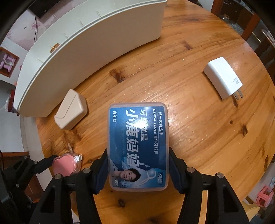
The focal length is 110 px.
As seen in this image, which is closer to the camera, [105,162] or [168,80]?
[105,162]

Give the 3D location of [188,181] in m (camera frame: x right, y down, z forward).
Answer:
(0.035, 0.042, 0.060)

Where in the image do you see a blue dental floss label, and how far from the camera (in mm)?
(138, 146), 79 mm

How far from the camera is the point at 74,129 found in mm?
131

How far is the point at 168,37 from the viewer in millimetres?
126

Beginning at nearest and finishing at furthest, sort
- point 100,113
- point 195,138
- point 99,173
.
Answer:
point 99,173
point 195,138
point 100,113

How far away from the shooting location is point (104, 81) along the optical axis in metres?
0.132

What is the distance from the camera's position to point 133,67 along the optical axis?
0.127 m

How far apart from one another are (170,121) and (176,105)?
2.0 cm

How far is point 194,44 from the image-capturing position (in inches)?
4.67

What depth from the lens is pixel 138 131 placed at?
3.16 inches

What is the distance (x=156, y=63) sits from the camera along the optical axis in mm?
123

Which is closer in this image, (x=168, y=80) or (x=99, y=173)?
(x=99, y=173)

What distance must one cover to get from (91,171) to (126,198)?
0.258 feet

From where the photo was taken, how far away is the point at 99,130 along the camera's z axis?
12.5 centimetres

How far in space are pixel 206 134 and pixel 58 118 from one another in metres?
0.195

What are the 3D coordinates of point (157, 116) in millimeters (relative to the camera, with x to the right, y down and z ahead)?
(14, -4, 81)

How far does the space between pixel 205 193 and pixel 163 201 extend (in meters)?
0.059
